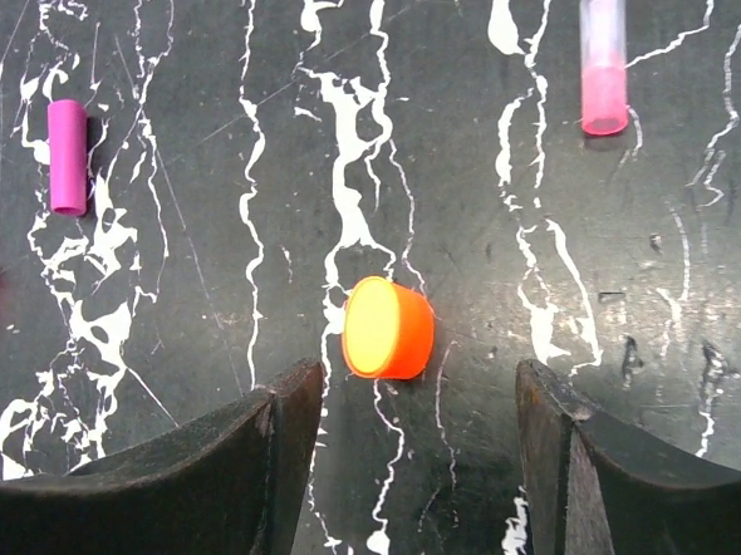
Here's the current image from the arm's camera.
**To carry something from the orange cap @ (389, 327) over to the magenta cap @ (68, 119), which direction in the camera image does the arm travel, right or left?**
Left.

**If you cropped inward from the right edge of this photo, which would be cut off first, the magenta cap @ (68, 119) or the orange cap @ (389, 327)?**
The orange cap.

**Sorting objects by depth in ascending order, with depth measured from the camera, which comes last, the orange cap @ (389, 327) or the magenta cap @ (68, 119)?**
The magenta cap.

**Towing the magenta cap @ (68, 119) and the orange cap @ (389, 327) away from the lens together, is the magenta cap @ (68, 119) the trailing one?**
No.

